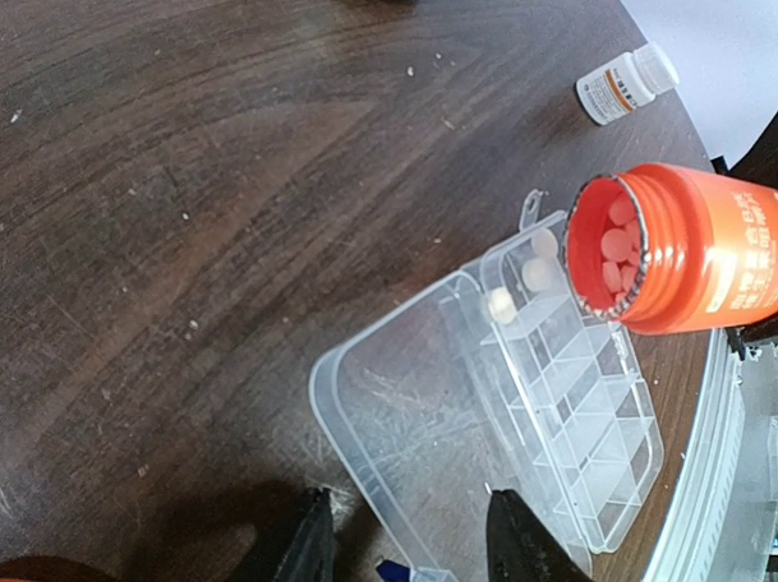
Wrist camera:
Would the small white bottle located at <626, 83> have to move leftward in the picture to reach its centre? -> yes
In the camera view, which side of the pill located at <617, 246>, right or left, faces away from the gripper? -> right
